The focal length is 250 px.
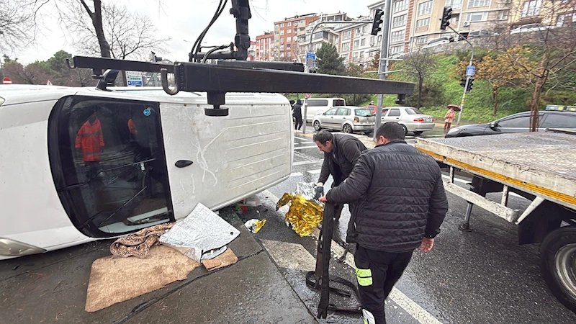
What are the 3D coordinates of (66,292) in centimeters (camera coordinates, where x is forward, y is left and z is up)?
(200, 175, -103)

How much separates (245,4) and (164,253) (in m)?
2.57

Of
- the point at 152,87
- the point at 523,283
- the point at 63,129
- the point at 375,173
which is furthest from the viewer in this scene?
the point at 152,87

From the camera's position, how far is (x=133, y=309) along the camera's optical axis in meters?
1.89

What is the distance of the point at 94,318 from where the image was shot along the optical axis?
1.79 m

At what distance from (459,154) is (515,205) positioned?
1.51m

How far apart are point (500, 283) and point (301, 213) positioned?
7.65 feet

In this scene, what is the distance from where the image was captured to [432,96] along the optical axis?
23141 mm

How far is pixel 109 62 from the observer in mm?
2939

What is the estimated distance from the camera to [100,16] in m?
9.90

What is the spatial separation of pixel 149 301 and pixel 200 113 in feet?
6.02

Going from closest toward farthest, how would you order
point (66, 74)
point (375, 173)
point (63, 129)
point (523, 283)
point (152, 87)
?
point (375, 173) < point (63, 129) < point (523, 283) < point (152, 87) < point (66, 74)

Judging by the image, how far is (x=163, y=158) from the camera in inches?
105

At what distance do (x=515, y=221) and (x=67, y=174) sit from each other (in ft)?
14.2

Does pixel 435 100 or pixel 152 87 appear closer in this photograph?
pixel 152 87

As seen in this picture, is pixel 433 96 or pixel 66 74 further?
pixel 66 74

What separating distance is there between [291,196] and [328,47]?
30186mm

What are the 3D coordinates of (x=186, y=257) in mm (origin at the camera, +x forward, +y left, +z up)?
(2477, 997, -934)

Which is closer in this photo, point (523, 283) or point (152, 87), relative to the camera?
point (523, 283)

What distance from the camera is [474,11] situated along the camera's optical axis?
1545 inches

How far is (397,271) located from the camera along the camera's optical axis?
2.02m

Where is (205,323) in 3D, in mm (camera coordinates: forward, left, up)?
(1815, 591, -1159)

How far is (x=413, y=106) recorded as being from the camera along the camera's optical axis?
77.8 ft
